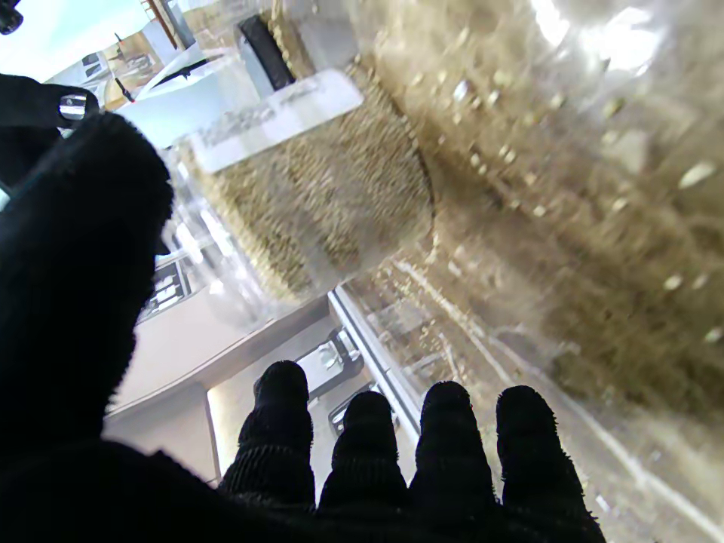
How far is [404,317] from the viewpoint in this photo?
30.3cm

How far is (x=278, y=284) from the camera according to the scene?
0.490 ft

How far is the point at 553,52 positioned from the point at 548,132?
0.017 meters

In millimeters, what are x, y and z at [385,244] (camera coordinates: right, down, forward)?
(9, -10, 162)

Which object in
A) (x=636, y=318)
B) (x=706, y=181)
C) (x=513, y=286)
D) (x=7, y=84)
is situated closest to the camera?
(x=706, y=181)

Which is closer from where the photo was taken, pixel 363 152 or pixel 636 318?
pixel 636 318

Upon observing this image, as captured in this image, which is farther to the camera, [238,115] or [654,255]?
[238,115]

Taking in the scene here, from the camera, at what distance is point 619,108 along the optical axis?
7.4cm

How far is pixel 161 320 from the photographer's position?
3.334 ft

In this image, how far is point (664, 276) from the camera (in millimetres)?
83

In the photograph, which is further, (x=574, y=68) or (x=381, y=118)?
(x=381, y=118)

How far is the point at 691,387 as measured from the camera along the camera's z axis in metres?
0.091

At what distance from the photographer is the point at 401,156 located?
14.7 centimetres

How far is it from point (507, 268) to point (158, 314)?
1.066 metres

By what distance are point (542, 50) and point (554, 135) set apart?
0.67 inches

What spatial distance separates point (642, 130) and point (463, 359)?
0.172m

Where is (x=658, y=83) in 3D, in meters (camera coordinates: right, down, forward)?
(0.046, -0.029, 0.066)

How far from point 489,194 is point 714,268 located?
59mm

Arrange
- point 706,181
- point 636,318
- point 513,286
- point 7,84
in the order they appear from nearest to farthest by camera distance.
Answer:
point 706,181, point 636,318, point 513,286, point 7,84

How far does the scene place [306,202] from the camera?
14.1cm

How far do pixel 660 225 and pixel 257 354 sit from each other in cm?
92.6

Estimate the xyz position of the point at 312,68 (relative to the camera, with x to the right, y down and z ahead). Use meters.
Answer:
(-0.024, -0.099, 0.202)

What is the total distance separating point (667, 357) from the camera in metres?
0.093
